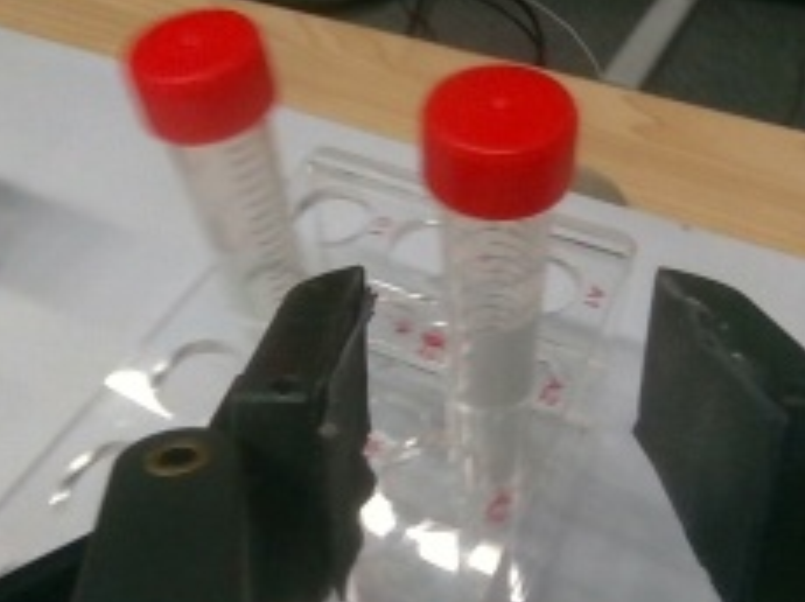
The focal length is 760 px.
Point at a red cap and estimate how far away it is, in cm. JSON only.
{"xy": [498, 106], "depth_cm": 9.7}
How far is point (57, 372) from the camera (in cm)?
22.9
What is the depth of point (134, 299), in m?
0.248
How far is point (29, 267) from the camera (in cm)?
25.9
